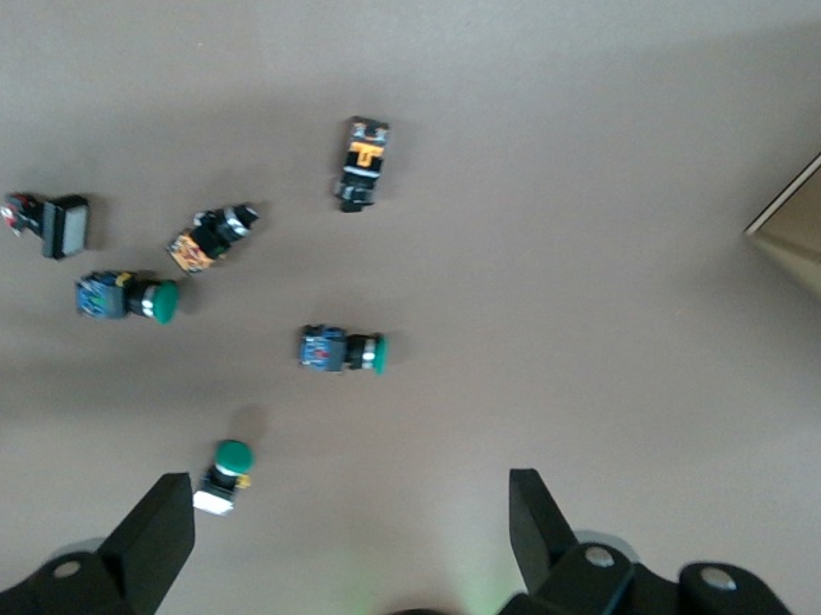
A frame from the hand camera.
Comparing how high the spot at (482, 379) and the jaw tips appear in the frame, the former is higher.
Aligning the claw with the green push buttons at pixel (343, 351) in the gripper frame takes 2.7 centimetres left and 4.1 centimetres down.
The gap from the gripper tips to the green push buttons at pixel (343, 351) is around 33.2 centimetres.
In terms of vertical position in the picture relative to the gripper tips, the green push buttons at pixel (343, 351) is further up.
